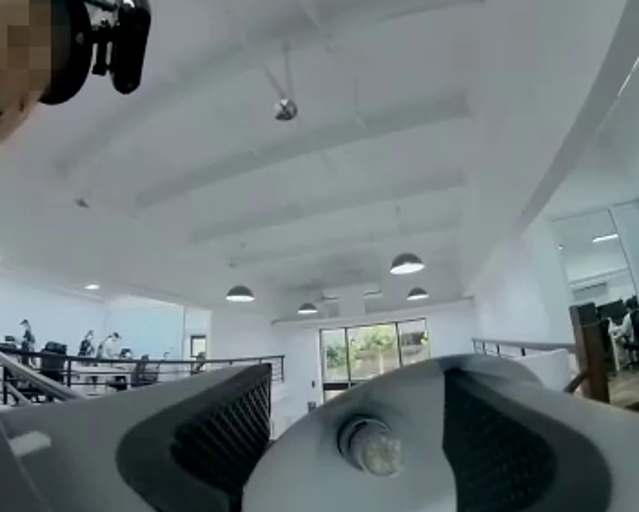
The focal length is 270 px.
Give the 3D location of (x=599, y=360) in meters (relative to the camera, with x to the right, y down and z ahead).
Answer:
(1.907, 0.778, 1.289)

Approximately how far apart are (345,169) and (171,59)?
2.603 meters

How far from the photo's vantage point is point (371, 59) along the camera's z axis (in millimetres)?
2238

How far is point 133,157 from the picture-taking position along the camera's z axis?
3.421 m

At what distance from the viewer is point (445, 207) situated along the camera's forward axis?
465.6 centimetres

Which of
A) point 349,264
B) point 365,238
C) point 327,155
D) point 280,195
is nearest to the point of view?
point 327,155

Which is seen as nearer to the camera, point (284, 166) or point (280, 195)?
point (284, 166)

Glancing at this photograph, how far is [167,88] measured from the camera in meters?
2.462

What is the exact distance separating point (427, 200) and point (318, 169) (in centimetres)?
198.6

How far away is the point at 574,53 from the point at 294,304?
7.086 meters

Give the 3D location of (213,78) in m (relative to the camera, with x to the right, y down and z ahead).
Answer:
(-1.113, -1.749, 2.415)

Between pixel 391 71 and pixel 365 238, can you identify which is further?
pixel 365 238

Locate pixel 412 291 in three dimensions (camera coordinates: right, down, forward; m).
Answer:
(2.273, 0.891, 6.474)

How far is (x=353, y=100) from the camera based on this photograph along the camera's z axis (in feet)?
9.038

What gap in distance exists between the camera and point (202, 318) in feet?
22.045

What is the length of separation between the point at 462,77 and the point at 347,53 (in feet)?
4.156

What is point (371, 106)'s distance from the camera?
110.86 inches

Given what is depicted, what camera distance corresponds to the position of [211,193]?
14.226 feet

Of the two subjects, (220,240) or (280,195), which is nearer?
(280,195)

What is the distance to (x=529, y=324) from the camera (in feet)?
9.497

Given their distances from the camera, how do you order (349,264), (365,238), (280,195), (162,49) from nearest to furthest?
1. (162,49)
2. (280,195)
3. (365,238)
4. (349,264)

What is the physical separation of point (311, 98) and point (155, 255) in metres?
4.530

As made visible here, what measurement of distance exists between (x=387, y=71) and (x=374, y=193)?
7.060 feet
